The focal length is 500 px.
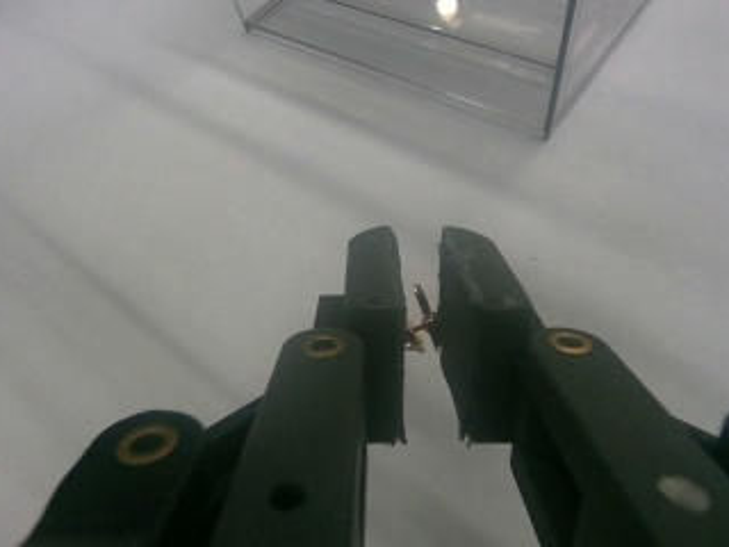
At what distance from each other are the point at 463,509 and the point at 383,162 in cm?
11.8

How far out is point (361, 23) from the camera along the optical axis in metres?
0.230

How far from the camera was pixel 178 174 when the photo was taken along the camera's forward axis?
0.649ft

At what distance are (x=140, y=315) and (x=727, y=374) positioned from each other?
173mm

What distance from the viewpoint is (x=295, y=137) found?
0.646 ft

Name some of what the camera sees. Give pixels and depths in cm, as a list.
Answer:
- box [447, 46]: 21.0 cm

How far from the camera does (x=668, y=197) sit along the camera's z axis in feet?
0.508

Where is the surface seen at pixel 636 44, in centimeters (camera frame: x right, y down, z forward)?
(10.9, -9.2, 19.3)

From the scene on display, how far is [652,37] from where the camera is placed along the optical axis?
0.635 feet

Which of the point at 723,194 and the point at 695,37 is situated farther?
the point at 695,37

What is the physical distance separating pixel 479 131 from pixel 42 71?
0.733ft

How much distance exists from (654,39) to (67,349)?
24.5 centimetres

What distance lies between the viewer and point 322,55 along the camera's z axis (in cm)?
22.2

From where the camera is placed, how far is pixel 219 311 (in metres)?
0.161

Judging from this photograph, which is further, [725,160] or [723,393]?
[725,160]

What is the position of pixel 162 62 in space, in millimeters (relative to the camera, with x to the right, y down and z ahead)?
(-97, -101, 240)

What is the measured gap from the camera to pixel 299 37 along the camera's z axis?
23.2 cm

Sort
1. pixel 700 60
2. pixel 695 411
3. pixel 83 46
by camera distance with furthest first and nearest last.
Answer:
pixel 83 46, pixel 700 60, pixel 695 411
